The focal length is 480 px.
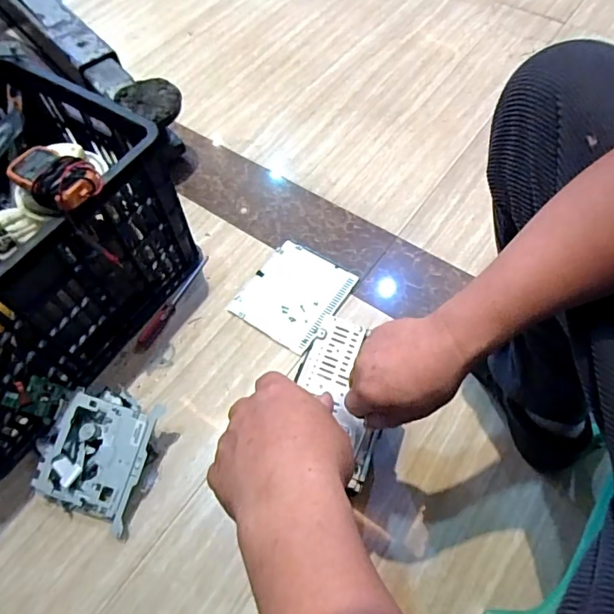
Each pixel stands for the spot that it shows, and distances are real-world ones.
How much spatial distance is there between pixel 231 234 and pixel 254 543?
733 mm

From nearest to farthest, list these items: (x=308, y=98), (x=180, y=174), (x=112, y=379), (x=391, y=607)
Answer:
1. (x=391, y=607)
2. (x=112, y=379)
3. (x=180, y=174)
4. (x=308, y=98)

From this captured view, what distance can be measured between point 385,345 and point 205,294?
50.8 centimetres

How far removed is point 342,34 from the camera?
4.015 feet

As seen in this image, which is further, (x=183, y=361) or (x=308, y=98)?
(x=308, y=98)

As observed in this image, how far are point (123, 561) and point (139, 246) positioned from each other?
0.441 meters

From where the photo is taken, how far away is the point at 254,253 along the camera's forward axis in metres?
0.876

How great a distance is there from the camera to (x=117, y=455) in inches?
25.66

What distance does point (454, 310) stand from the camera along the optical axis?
377mm

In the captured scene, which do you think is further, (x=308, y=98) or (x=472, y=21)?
(x=472, y=21)

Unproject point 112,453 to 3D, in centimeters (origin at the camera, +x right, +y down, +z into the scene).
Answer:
(-26.7, 20.1, 65.1)

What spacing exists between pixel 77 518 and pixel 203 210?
1.851ft

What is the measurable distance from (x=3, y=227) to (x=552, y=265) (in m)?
0.642

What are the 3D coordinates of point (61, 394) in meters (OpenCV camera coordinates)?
(-0.358, 0.128, 0.694)

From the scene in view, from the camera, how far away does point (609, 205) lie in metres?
0.327

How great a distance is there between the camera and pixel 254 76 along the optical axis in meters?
1.132

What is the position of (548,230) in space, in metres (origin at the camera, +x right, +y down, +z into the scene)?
(0.179, -0.057, 0.351)

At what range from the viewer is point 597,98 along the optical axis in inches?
15.63

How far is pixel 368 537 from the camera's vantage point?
63.0 centimetres

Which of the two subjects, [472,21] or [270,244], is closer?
[270,244]

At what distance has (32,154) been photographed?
58.7 cm

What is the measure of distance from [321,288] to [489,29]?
2.901 ft

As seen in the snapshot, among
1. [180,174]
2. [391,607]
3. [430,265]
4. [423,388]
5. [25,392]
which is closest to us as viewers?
[391,607]
